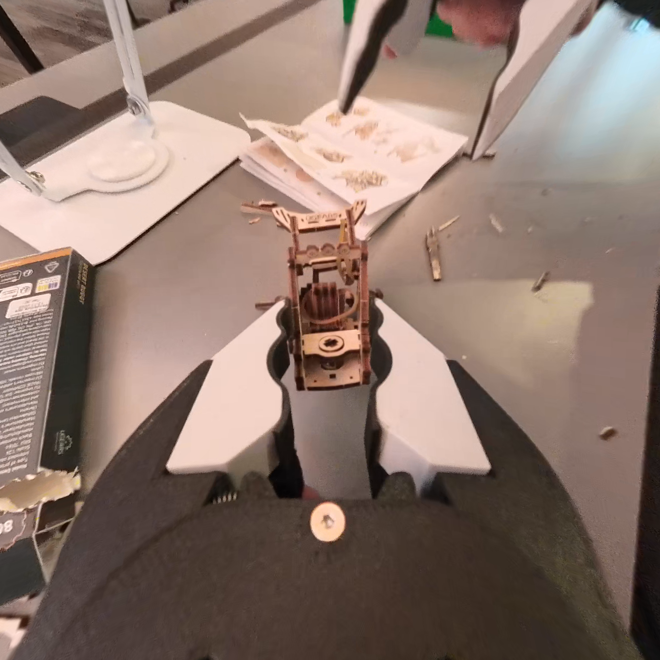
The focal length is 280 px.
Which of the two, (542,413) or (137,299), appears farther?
(137,299)

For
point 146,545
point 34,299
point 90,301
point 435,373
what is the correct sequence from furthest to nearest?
1. point 90,301
2. point 34,299
3. point 435,373
4. point 146,545

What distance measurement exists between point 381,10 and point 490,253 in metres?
0.17

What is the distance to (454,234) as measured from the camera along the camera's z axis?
0.796 ft

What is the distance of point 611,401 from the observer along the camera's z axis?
0.18 meters

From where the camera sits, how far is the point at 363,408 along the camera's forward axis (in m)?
0.17

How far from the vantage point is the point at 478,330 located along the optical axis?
0.656ft

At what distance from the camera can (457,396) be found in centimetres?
7.9

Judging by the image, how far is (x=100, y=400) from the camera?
0.18m

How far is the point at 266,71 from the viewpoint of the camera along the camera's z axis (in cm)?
38.4

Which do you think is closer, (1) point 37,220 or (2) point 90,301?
(2) point 90,301

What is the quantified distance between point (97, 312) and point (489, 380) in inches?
11.21

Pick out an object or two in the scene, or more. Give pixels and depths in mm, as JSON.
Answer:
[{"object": "open instruction booklet", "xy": [357, 161], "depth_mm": 280}]

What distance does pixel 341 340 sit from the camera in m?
0.14

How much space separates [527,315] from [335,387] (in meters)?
0.16

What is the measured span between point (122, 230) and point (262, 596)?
29.2cm

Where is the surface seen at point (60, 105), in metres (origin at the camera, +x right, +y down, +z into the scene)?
(-0.335, -0.279, 0.345)

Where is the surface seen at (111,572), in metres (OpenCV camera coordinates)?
(-0.037, 0.041, 0.046)
